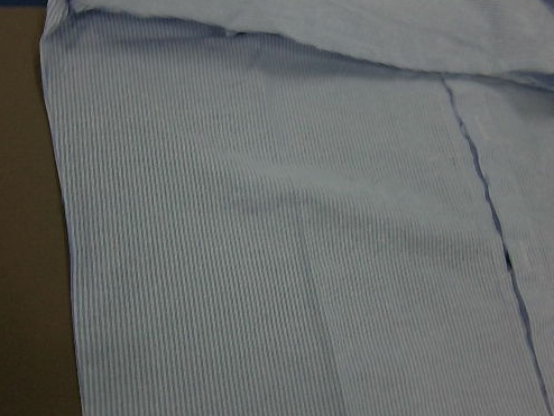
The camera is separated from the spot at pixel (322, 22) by 35 centimetres.
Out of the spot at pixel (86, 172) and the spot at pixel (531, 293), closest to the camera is the spot at pixel (86, 172).
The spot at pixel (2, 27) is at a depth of 30 centimetres.
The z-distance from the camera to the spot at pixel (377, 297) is 31 centimetres.
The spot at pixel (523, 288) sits 33 centimetres from the camera.
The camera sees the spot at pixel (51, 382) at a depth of 26 centimetres.
